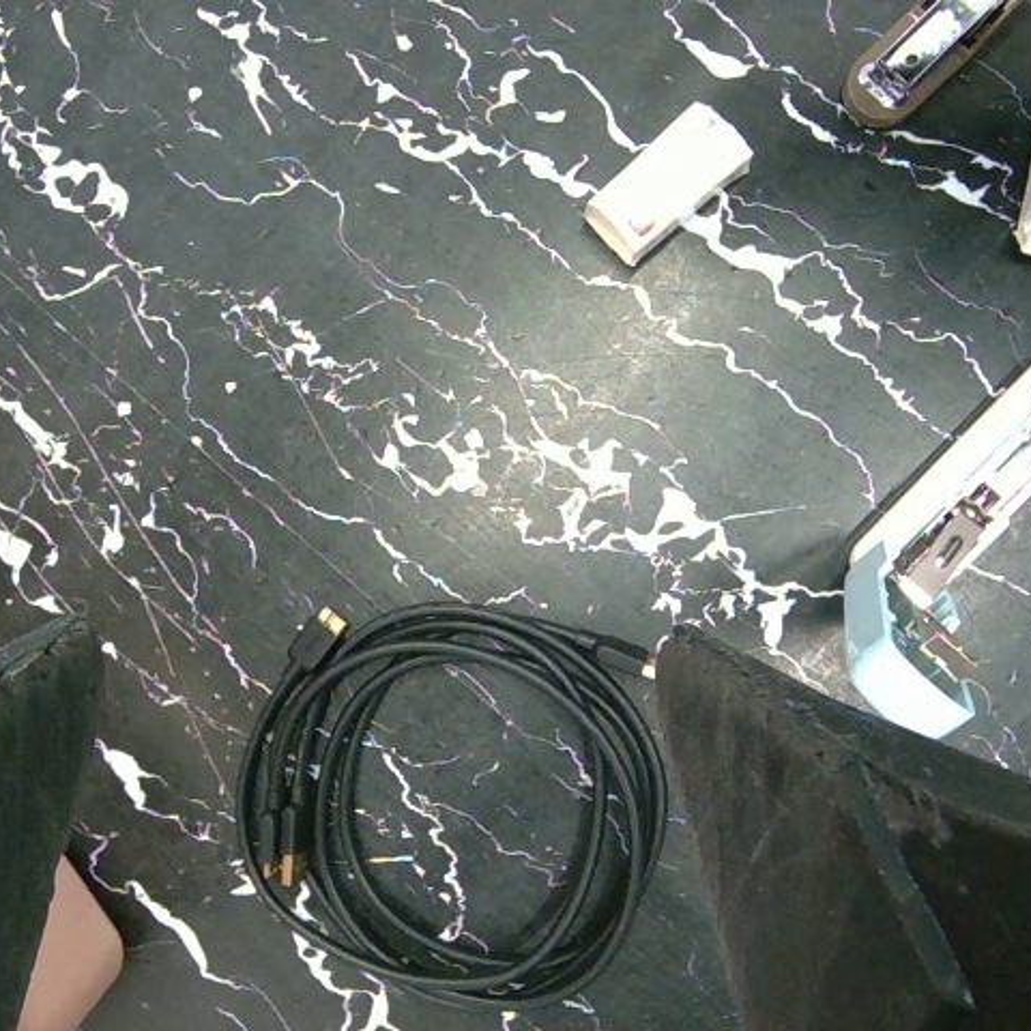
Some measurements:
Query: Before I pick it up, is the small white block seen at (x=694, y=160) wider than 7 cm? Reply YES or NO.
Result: NO.
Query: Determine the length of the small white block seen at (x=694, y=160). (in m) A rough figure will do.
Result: The estimate for the length of the small white block seen at (x=694, y=160) is 0.06 m.
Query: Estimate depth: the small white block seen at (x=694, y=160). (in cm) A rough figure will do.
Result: The camera is separated from the small white block seen at (x=694, y=160) by 33 cm.
